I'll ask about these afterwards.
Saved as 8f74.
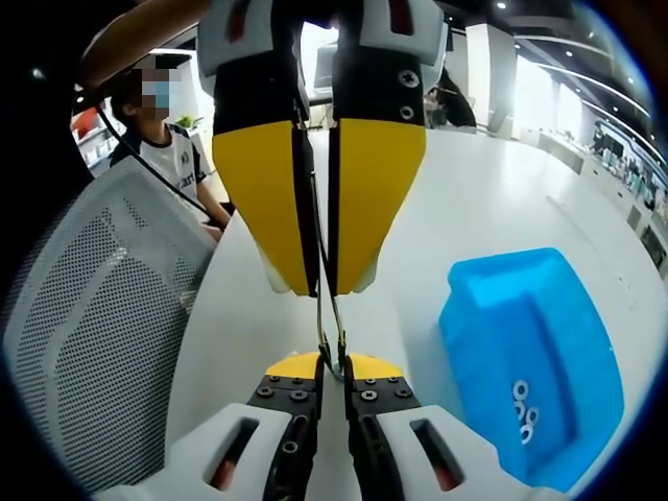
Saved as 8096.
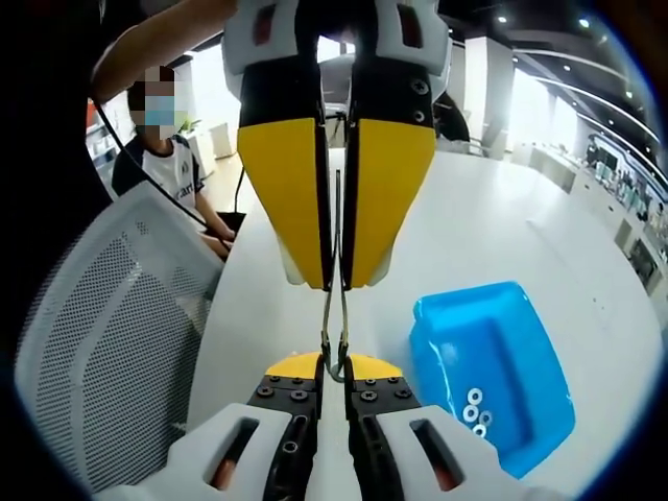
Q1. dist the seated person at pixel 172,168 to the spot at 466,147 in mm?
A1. Straight line: 2279 mm.

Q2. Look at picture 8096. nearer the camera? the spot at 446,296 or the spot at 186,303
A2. Going with the spot at 446,296.

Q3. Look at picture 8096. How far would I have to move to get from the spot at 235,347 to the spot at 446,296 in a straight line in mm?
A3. Around 197 mm.

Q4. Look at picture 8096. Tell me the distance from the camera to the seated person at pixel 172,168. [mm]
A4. Maybe 540 mm.

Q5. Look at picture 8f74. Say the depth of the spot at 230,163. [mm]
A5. About 45 mm from the camera.

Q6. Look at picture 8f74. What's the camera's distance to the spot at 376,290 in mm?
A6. Depth: 173 mm.

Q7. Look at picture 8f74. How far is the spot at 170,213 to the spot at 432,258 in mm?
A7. My estimate is 275 mm.

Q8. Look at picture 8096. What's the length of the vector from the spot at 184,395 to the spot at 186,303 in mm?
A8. ~107 mm

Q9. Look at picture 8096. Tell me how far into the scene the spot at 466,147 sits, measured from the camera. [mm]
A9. It's roughly 1702 mm from the lens.

